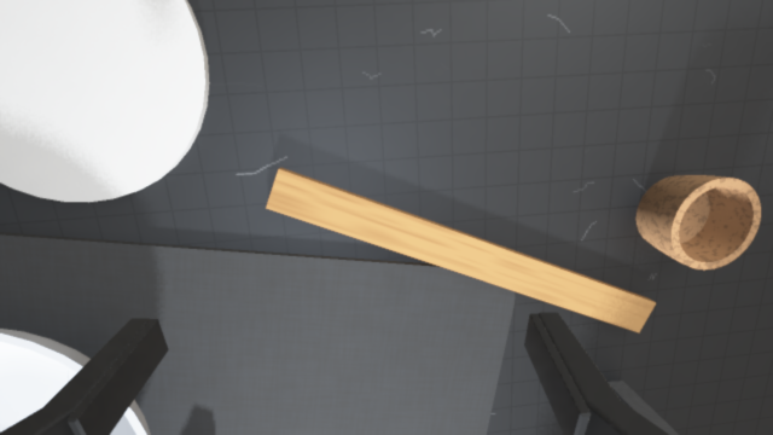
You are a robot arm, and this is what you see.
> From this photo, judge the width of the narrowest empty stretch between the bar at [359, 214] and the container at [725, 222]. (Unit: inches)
0.9 inches
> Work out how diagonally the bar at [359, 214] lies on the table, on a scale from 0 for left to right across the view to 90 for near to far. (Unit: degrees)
21°
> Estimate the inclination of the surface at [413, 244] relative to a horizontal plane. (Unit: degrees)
0°
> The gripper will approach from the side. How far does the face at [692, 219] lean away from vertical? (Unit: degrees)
90°
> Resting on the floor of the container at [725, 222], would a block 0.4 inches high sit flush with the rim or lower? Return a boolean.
True
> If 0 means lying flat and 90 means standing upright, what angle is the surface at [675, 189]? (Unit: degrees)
84°
